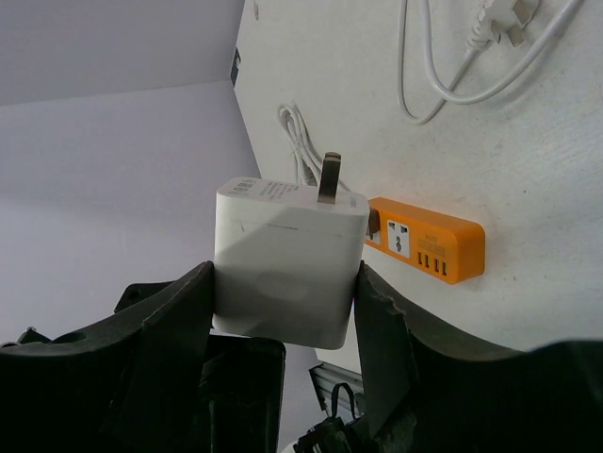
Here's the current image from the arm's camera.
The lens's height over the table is two hundred forty-six millimetres.
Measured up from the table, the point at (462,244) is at twenty-five millimetres.
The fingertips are two hundred five millimetres off the table.
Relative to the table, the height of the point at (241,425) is two hundred thirty-seven millimetres.
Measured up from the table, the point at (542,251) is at zero millimetres.
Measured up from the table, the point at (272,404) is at two hundred twenty-five millimetres.
